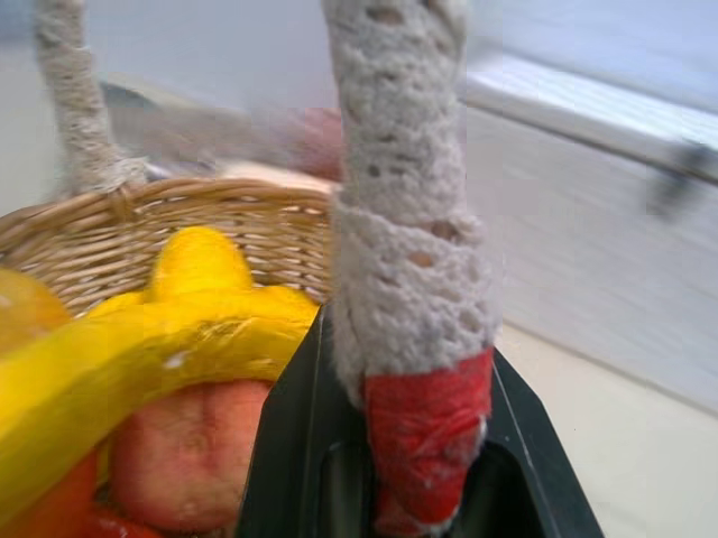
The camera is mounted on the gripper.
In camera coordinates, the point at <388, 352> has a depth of 5.7 centimeters.
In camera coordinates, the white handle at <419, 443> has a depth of 5.7 centimeters.
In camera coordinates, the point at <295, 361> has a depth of 7.0 centimeters.
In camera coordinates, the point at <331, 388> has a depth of 6.5 centimeters.
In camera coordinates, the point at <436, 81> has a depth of 5.9 centimeters.
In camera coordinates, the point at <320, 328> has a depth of 7.6 centimeters.
